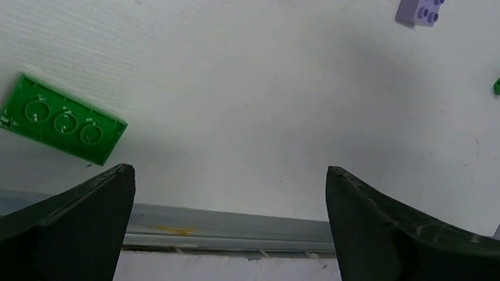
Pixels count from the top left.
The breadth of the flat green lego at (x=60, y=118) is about 3.2 centimeters.
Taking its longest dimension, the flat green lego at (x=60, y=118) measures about 6.2 centimeters.
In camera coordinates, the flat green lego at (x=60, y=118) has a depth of 20.9 centimeters.
